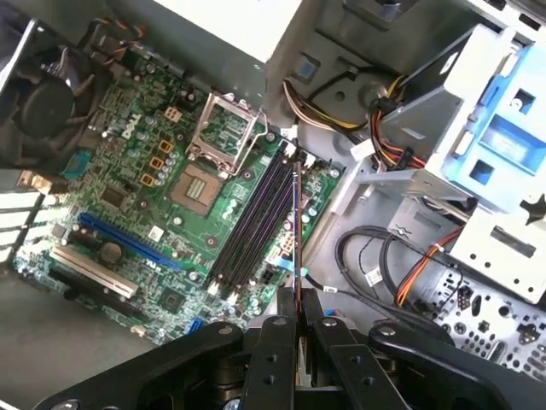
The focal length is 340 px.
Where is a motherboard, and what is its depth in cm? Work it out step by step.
Pixel: (169, 238)
Edge pixels: (122, 325), (237, 102)
Span in the image = √((237 - 122)² + (325 - 102)²) = 251 px
Physical span ≈ 24.7 cm
Depth = focal length × physical span / span in the image = 340 × 24.7 / 251 = 33.5 cm
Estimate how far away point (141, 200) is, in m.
0.329
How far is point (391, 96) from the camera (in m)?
0.295
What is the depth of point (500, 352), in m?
0.247
